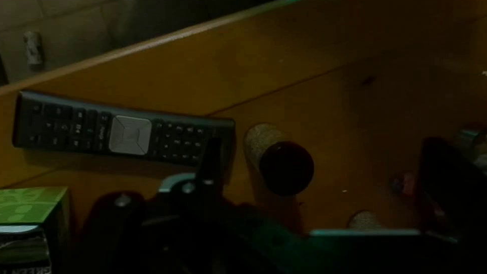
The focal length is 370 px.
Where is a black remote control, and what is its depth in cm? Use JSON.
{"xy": [61, 124], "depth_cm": 32.4}
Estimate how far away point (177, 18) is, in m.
1.225
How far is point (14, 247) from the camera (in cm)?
31.5
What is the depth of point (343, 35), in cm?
39.1
